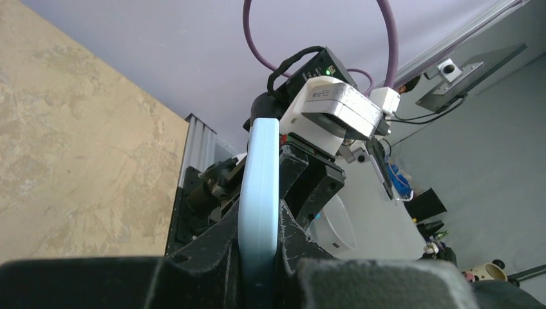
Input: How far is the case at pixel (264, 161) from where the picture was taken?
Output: Roughly 0.097 m.
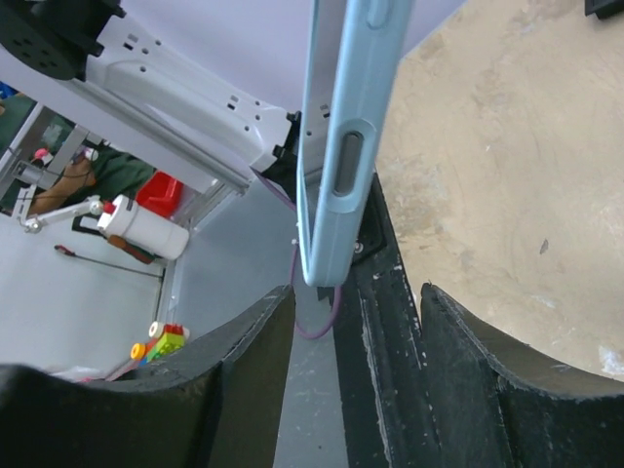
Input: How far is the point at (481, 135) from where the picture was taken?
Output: Roughly 0.471 m.
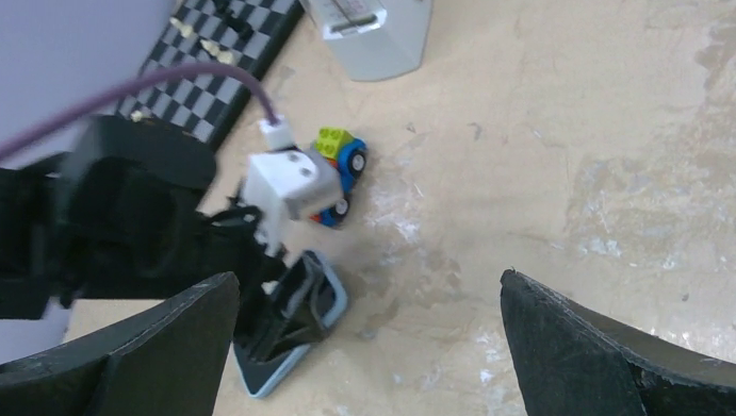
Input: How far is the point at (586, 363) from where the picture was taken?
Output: Roughly 0.090 m.
